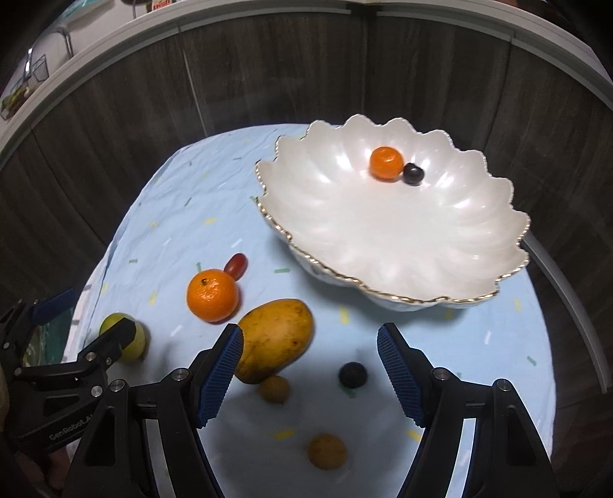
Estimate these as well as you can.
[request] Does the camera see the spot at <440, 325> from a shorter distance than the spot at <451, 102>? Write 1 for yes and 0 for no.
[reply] 1
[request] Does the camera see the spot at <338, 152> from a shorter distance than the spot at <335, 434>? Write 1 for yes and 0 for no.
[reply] 0
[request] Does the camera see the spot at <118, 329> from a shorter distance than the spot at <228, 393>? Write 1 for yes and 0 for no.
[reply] 1
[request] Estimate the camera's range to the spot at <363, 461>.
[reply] 12.2 centimeters.
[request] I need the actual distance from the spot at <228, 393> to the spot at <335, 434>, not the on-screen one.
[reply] 8.8 centimeters.
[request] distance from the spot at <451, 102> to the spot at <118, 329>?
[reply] 58.1 centimeters.
